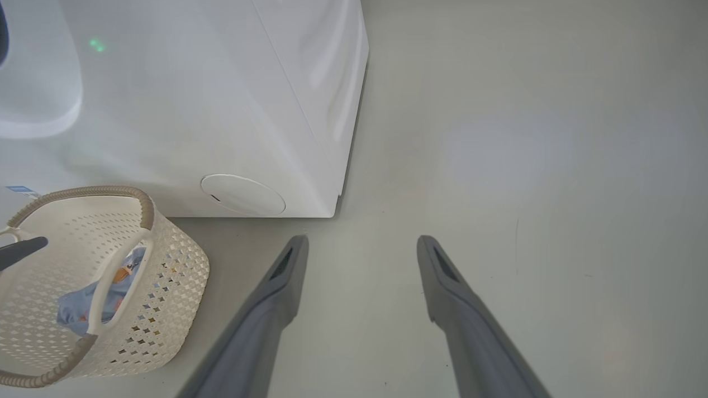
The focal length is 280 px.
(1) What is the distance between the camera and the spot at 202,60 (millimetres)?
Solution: 188 millimetres
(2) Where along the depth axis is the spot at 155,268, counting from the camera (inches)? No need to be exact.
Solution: 12 inches
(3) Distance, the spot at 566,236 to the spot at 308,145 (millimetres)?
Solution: 312 millimetres
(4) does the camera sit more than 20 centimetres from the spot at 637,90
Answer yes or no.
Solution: yes
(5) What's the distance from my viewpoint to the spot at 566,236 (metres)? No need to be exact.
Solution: 0.31 metres
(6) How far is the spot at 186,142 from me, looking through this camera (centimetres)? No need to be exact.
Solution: 27 centimetres
